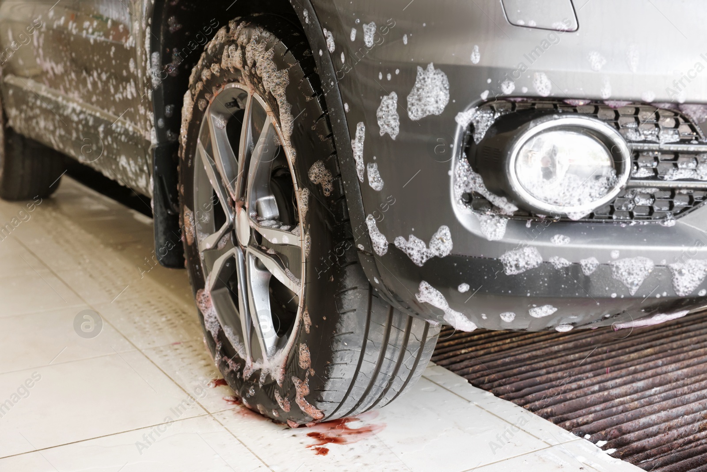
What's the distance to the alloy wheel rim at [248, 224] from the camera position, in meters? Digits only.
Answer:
1.715
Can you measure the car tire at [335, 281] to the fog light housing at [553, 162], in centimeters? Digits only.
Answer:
36.4
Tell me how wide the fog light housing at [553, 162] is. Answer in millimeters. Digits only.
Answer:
123
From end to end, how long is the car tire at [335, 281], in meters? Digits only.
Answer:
0.602
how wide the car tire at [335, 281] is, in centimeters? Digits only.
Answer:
24.3
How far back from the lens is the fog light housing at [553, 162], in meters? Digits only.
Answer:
1.335
